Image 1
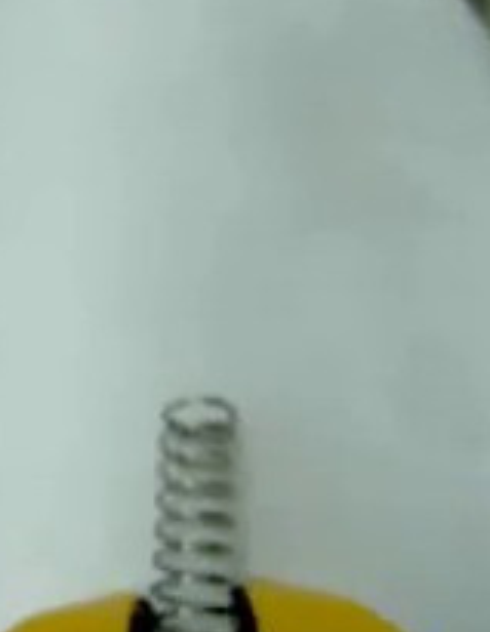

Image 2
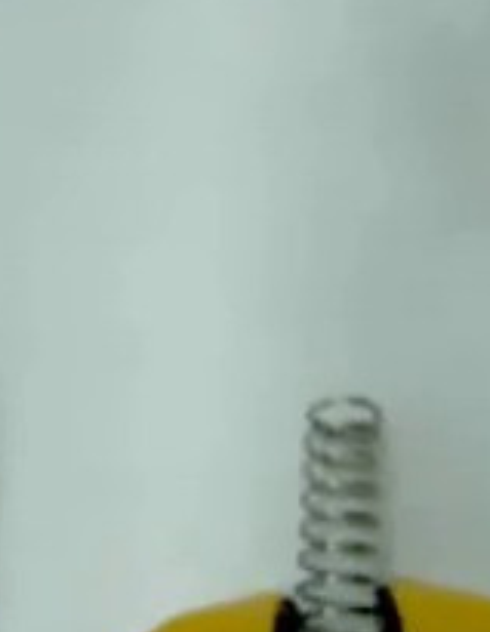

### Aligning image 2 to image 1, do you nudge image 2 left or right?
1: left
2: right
1

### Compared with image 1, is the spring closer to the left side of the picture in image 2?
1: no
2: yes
1

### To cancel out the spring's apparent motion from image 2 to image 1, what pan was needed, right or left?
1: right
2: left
2

